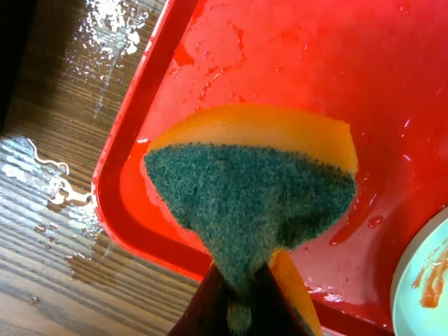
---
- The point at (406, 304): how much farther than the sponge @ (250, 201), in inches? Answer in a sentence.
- The point at (406, 304) is farther from the camera than the sponge @ (250, 201) by 6.4 in.
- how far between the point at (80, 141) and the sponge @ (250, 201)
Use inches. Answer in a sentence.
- The distance from the point at (80, 141) to the sponge @ (250, 201) is 6.6 in.
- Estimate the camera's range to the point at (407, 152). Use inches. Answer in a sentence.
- The estimated depth of the point at (407, 152) from the camera is 8.2 in.
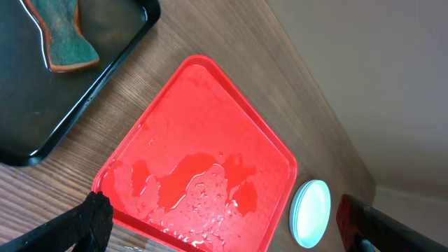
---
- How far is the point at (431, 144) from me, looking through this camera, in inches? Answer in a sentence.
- From where the picture was taken, the point at (431, 144) is about 25.4 in away.
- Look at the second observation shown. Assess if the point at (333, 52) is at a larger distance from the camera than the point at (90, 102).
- Yes
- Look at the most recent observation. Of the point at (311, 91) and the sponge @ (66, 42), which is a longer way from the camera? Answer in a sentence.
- Ranking the point at (311, 91) and the sponge @ (66, 42) by depth, the farther comes out as the point at (311, 91).
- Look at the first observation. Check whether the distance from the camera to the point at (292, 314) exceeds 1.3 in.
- Yes
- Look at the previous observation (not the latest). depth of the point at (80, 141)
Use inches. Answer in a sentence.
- The z-distance from the camera to the point at (80, 141) is 8.2 in.
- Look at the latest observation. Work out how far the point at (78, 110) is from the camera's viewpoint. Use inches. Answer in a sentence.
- The camera's distance to the point at (78, 110) comes out to 11.3 in.
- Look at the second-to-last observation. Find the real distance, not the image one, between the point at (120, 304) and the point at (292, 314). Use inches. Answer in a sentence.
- The straight-line distance between the point at (120, 304) and the point at (292, 314) is 8.8 in.
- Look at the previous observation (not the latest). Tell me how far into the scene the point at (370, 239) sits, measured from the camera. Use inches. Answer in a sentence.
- From the look of it, the point at (370, 239) is 9.0 in from the camera.
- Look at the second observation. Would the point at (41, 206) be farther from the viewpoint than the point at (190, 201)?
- No
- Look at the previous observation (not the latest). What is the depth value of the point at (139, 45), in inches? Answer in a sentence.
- From where the picture was taken, the point at (139, 45) is about 7.6 in away.
